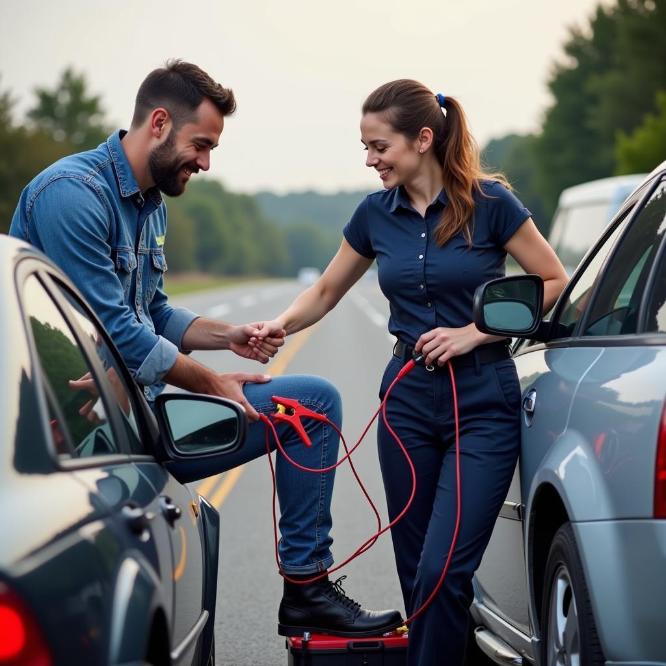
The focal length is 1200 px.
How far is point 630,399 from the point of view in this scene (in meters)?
2.75

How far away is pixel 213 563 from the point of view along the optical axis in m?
3.75

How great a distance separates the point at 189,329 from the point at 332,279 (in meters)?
0.60

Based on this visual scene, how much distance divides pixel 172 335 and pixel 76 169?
1007 mm

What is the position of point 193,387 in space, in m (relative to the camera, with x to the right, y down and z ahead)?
(-0.48, 0.19, 4.12)

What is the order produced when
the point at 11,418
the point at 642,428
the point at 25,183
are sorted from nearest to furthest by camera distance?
the point at 11,418 < the point at 642,428 < the point at 25,183

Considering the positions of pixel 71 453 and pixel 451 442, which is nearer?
pixel 71 453

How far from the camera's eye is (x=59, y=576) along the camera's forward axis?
184cm

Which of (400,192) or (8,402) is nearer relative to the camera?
(8,402)

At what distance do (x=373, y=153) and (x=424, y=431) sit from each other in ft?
3.30

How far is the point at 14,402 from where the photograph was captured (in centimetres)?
203

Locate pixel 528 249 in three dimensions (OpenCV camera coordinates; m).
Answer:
(0.68, -0.29, 4.14)

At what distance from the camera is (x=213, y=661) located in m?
4.18

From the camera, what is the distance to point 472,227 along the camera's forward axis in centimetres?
413

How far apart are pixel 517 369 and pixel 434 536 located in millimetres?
789

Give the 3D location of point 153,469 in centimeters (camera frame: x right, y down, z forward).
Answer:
(-46, 35, 308)

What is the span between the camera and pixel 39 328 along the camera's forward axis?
237 cm

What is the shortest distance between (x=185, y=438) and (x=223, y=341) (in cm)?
159

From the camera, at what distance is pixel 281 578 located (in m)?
6.79

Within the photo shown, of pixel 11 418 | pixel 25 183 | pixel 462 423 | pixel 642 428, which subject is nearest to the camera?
pixel 11 418

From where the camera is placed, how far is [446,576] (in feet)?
12.5

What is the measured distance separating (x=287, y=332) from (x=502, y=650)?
1639 mm
